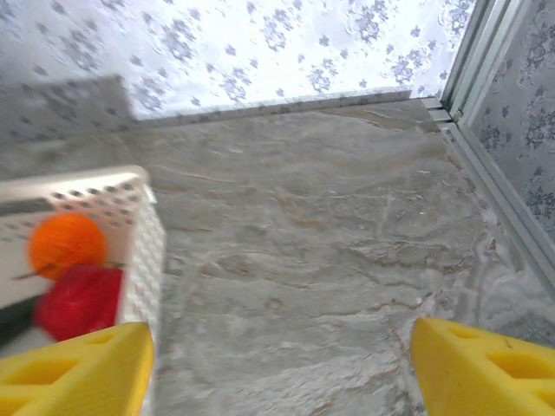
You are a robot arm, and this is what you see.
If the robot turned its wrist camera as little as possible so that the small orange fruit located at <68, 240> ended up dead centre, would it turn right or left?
left
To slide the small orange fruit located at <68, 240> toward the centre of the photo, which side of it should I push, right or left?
left
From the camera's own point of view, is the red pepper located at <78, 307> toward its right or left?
left
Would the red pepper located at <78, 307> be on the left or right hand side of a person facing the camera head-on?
right
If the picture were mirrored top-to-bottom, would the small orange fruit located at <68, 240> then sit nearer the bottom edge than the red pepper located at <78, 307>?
yes
